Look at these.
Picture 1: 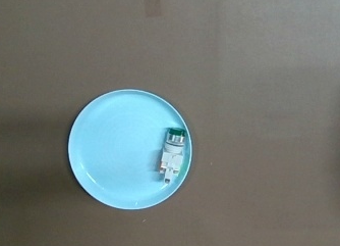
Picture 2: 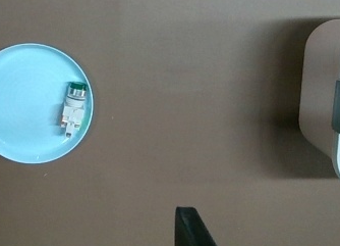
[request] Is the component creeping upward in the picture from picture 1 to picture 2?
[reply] yes
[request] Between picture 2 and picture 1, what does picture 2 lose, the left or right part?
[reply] left
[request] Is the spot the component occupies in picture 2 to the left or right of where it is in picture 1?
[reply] left
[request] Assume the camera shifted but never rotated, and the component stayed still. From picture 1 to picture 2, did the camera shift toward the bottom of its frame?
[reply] yes
